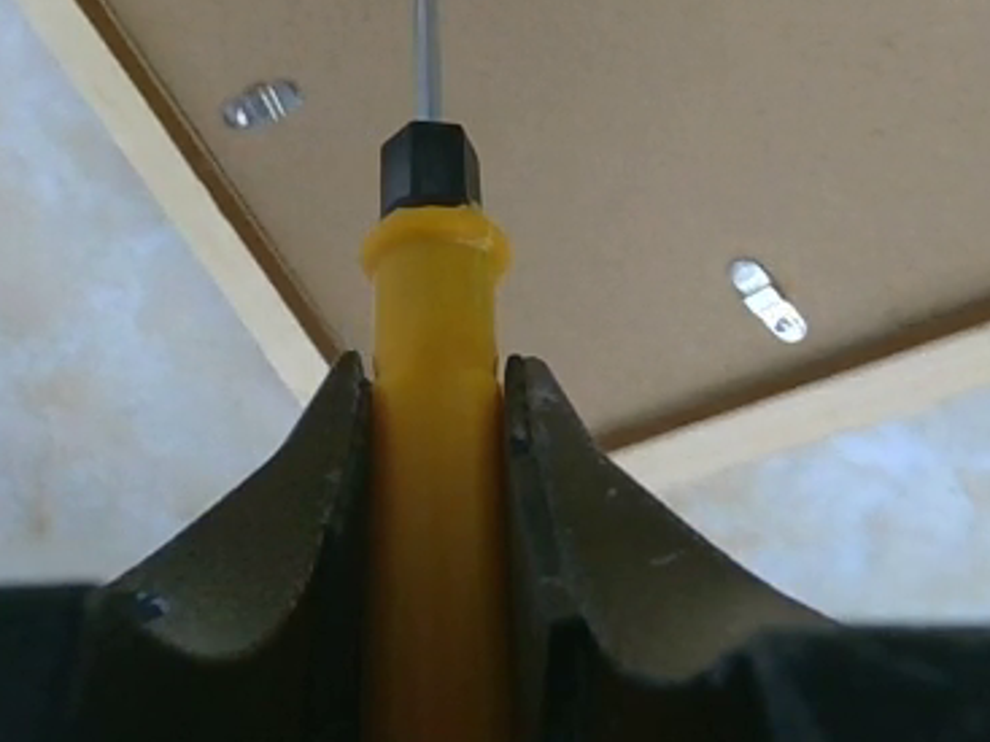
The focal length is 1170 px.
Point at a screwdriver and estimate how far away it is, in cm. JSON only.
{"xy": [441, 710], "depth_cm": 10.4}
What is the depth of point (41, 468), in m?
0.374
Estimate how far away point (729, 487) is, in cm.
31.0
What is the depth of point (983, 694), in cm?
3.3
